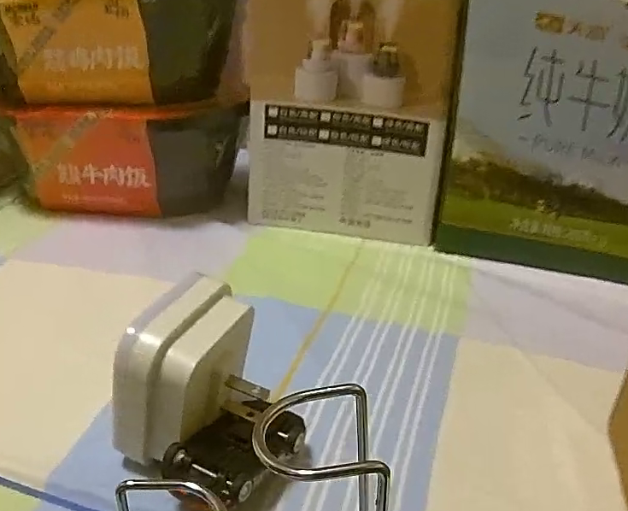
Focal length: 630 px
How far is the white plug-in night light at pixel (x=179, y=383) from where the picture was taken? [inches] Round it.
about 8 inches

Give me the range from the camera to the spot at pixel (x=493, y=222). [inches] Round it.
about 17 inches

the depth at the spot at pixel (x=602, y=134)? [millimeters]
about 396 millimeters

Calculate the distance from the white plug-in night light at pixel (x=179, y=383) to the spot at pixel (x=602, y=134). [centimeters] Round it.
about 33 centimeters

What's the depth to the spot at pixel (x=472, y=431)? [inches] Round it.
about 11 inches

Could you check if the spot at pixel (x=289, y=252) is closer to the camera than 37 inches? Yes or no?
yes

